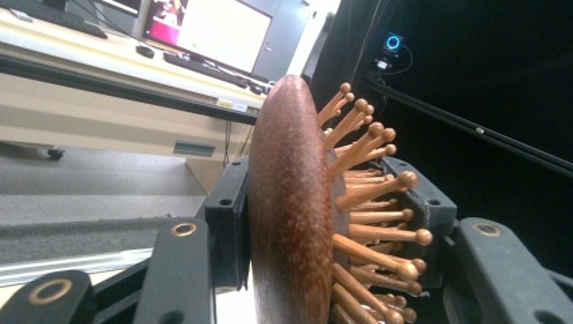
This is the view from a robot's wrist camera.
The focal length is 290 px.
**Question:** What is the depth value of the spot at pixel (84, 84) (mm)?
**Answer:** ~832 mm.

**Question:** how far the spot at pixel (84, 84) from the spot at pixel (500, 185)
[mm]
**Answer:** ~1379 mm.

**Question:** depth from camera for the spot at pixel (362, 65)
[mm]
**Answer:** ~1360 mm.

